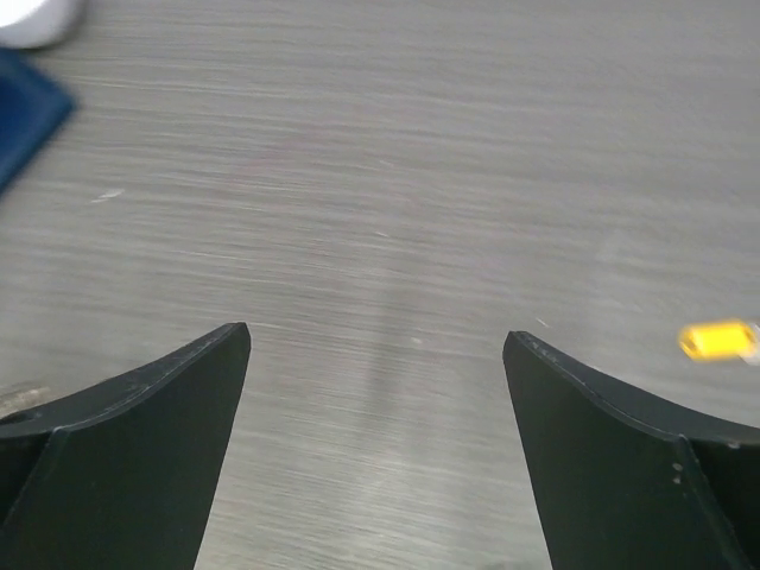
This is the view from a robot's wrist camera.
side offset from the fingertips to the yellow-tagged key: 24 centimeters right
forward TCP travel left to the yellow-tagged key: 10 centimeters
